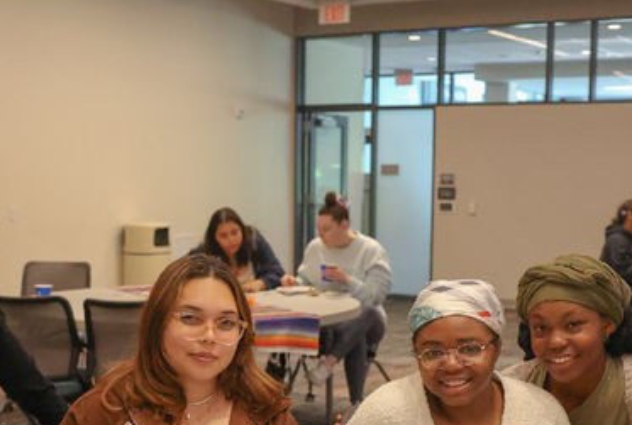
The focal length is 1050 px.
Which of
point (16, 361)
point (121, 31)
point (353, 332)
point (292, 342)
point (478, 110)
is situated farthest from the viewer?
point (478, 110)

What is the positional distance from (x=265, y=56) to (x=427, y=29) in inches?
74.5

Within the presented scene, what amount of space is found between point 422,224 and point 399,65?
6.29ft

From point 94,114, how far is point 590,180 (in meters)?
5.40

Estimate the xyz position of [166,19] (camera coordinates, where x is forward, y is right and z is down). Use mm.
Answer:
(10804, -1532, -1971)

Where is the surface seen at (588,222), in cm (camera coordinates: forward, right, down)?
(1175, 294, 12)

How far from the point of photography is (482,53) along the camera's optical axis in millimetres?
12396

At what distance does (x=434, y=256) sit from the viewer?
40.9ft

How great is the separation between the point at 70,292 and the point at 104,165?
390 centimetres

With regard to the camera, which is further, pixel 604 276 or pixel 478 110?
pixel 478 110

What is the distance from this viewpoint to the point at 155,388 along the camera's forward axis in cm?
229

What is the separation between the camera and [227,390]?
7.83 ft

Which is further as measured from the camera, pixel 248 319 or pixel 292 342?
pixel 292 342

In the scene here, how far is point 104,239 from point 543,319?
7.94 m

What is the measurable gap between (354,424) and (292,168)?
10.8m

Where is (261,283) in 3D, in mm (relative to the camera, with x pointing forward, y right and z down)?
(6563, -341, 446)

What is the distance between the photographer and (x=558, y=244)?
11.9 meters

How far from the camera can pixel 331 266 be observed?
6327mm

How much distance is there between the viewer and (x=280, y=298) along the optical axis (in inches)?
241

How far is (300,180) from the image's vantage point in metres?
13.2

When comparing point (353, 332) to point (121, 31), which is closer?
point (353, 332)

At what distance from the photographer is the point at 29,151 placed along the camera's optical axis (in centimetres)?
915

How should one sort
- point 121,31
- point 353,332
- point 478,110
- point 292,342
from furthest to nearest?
point 478,110
point 121,31
point 353,332
point 292,342
